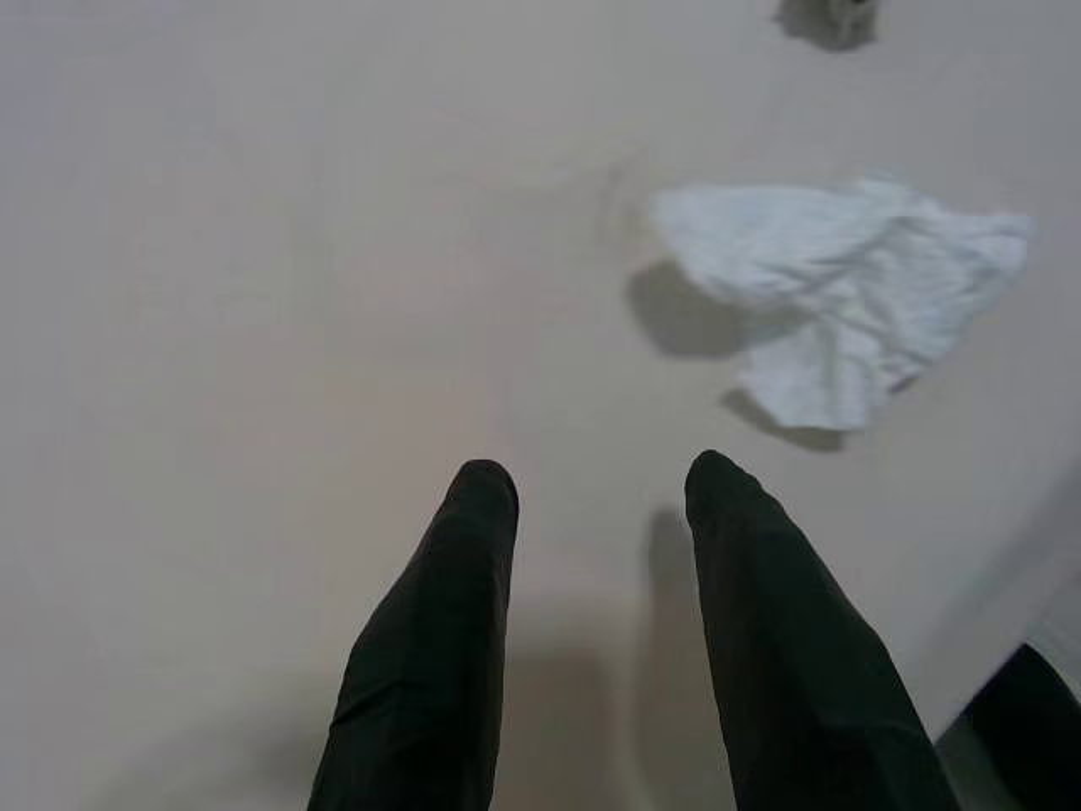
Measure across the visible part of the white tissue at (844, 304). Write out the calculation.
Real span ~ 4.5 cm
Endpoints: (840, 192), (849, 429)
Span in the image = sqrt((849 - 840)**2 + (429 - 192)**2) = 237 px
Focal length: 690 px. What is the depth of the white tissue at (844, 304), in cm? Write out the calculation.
Distance = focal length * real span / span in the image = 690 * 4.5 / 237 = 13.1 cm
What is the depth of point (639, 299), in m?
0.15
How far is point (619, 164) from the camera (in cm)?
15.5
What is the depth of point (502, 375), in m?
0.14
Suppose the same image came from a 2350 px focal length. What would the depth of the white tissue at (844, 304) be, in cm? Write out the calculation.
Distance = focal length * real span / span in the image = 2350 * 4.5 / 237 = 44.6 cm
